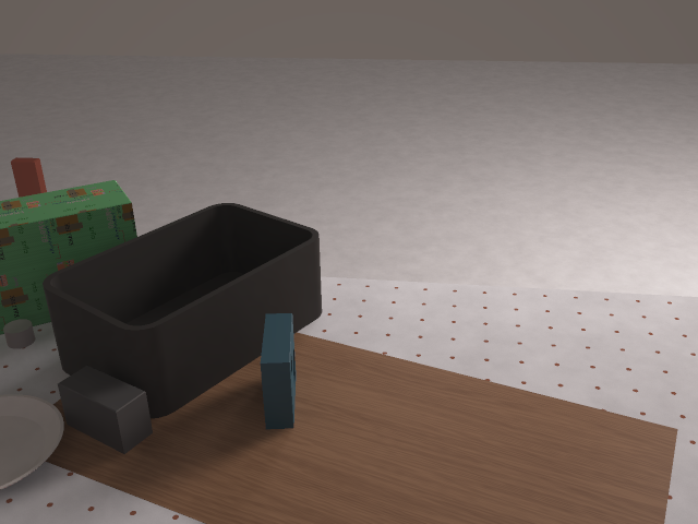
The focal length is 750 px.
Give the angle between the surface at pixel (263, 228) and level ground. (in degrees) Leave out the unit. 90
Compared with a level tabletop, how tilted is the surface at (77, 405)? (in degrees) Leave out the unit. 90
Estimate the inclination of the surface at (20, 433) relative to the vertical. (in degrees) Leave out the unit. 90
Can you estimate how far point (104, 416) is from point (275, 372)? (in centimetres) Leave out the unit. 14.9
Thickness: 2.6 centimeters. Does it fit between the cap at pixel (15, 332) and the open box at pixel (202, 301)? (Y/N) Y
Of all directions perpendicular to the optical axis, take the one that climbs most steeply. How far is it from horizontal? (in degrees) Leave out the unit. 63
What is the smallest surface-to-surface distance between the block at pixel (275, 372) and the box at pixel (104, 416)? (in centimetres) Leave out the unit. 10.0
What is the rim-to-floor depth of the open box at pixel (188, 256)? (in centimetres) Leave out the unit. 8.9
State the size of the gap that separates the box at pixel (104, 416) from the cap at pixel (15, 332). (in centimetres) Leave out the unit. 14.6
